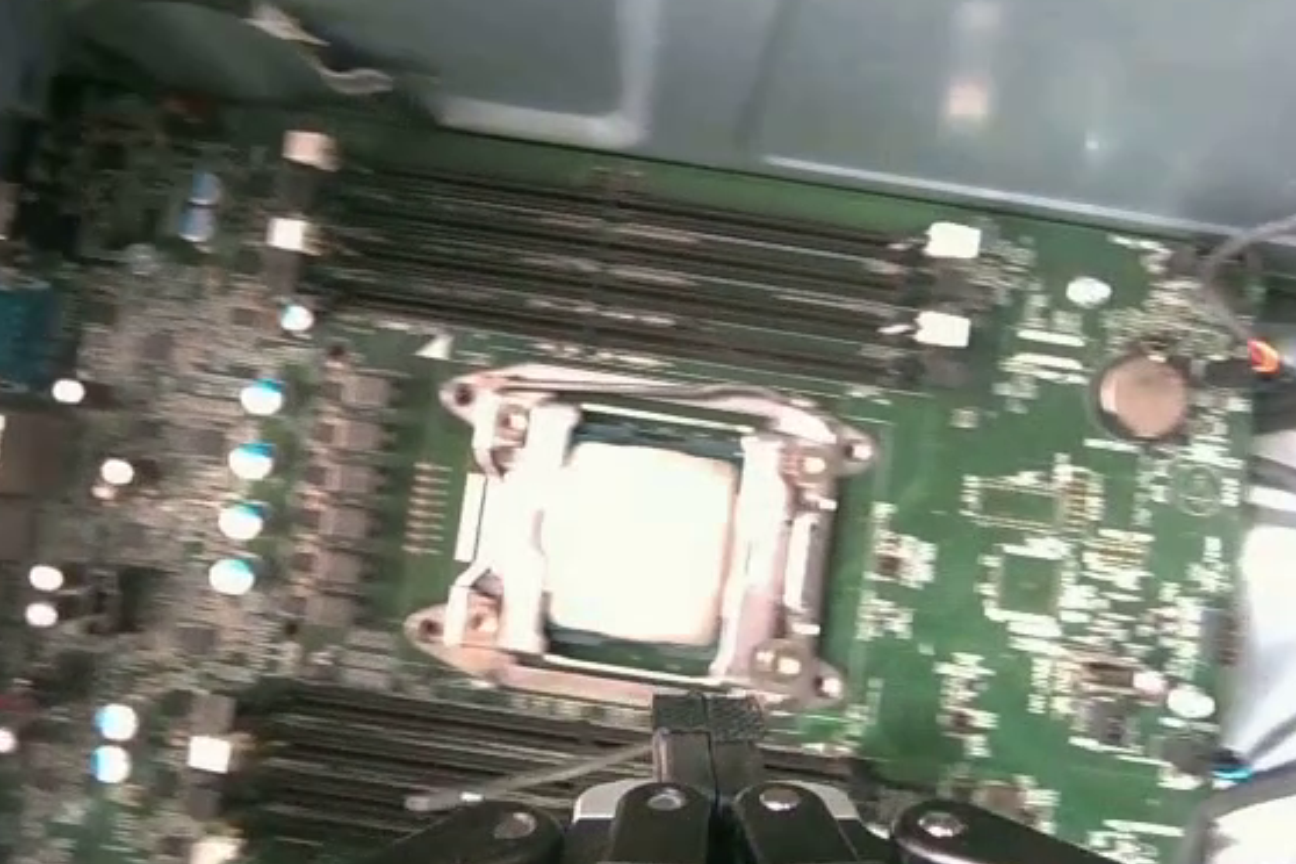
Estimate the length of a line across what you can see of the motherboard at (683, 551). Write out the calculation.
Actual span ≈ 29.5 cm
Edge pixels: (33, 506), (1234, 590)
Apparent span = √((1234 − 33)² + (590 − 506)²) = 1204 px
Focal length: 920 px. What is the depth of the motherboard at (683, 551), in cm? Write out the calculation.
Distance = focal length × actual span / apparent span = 920 × 29.5 / 1204 = 22.5 cm
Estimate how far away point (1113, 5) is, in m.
0.136
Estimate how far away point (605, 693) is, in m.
0.219
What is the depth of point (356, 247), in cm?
22.2
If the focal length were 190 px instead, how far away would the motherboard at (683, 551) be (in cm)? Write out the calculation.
Distance = focal length × actual span / apparent span = 190 × 29.5 / 1204 = 4.7 cm
